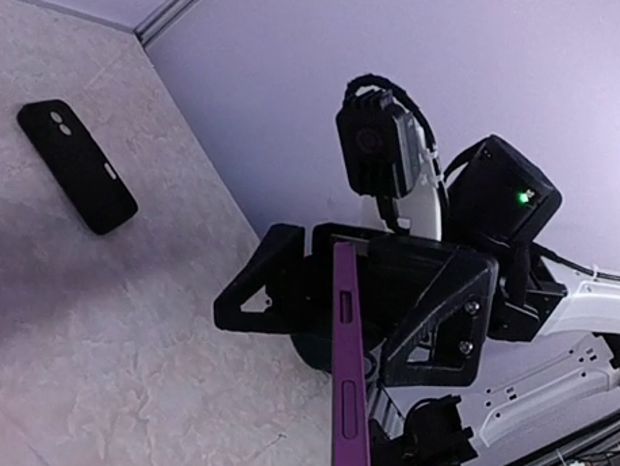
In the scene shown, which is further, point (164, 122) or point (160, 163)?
point (164, 122)

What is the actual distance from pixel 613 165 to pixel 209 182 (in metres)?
0.604

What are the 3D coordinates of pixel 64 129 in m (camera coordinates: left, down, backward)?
(0.256, -0.109, -0.448)

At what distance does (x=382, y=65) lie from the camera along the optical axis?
0.699 meters

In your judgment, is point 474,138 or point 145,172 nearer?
point 145,172

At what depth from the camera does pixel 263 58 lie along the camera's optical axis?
751 millimetres

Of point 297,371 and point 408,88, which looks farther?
point 408,88

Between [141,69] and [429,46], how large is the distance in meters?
0.438

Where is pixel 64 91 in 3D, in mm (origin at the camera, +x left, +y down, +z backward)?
(278, -161, -478)

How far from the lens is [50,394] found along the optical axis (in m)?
0.282

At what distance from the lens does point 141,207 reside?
0.498 meters

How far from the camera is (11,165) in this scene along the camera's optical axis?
1.177ft

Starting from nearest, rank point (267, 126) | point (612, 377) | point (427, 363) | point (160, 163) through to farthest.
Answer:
point (427, 363)
point (612, 377)
point (160, 163)
point (267, 126)

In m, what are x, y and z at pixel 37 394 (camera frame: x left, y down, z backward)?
(0.184, 0.105, -0.272)

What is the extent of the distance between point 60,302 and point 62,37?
383 mm

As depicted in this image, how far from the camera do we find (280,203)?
77.4 cm

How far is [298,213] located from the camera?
76.8 cm

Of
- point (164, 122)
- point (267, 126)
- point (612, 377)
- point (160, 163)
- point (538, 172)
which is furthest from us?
point (267, 126)

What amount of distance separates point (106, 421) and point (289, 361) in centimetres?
30.1

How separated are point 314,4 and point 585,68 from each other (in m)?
0.434

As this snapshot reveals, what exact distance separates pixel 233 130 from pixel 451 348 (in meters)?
0.631

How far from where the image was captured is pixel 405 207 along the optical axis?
0.853 feet

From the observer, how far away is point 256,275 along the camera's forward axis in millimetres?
236
